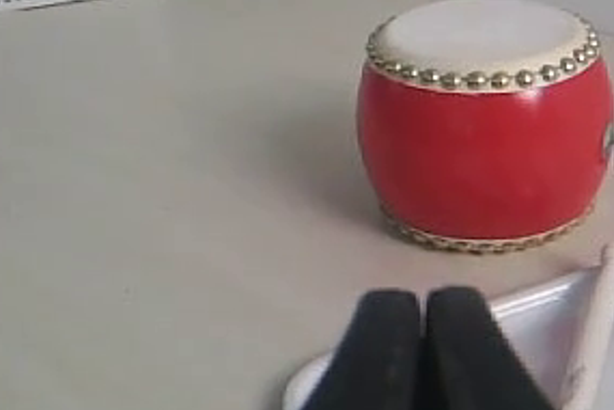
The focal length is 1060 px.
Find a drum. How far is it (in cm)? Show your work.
Pixel: (490, 141)
Endpoints: (363, 153), (613, 93)
Size in the image = √((613 − 363)² + (153 − 93)²) = 257 px
Real size ≈ 13.4 cm
Depth = focal length × real size / size in the image = 1060 × 13.4 / 257 = 55.3 cm
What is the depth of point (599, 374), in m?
0.446
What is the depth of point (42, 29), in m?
0.947
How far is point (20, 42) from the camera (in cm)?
91.9
